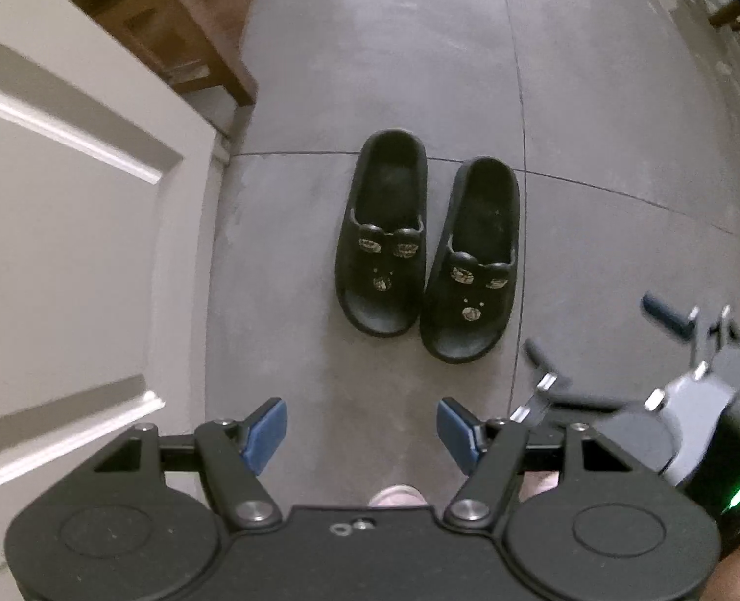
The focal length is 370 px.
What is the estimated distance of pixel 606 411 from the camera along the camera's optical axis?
4.83 inches

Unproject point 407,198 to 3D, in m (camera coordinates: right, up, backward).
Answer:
(0.044, 0.119, -0.416)

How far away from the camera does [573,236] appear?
17.17 inches

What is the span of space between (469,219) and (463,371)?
0.610ft

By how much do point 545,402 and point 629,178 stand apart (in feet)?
1.61

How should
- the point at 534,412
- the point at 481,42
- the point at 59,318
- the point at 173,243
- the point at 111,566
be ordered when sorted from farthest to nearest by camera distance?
1. the point at 481,42
2. the point at 173,243
3. the point at 59,318
4. the point at 534,412
5. the point at 111,566

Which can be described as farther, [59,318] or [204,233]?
[204,233]

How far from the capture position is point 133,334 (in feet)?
0.96

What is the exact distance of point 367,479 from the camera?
1.466 feet

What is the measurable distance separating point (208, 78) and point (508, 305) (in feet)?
1.55

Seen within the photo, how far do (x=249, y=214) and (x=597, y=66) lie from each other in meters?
0.61

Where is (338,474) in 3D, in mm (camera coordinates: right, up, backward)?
(-42, -232, -447)

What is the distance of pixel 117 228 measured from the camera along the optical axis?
0.25m

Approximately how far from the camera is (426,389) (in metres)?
0.45

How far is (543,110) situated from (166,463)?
568 mm

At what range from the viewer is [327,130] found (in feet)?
1.45

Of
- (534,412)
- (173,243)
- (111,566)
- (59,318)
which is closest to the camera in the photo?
(111,566)

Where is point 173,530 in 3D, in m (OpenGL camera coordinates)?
(-0.035, -0.041, -0.048)

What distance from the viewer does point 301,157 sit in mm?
442

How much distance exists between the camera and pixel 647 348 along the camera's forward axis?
438mm

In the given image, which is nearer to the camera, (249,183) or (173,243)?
(173,243)

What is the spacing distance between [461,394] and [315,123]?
40.1 cm

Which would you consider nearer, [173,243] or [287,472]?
[173,243]
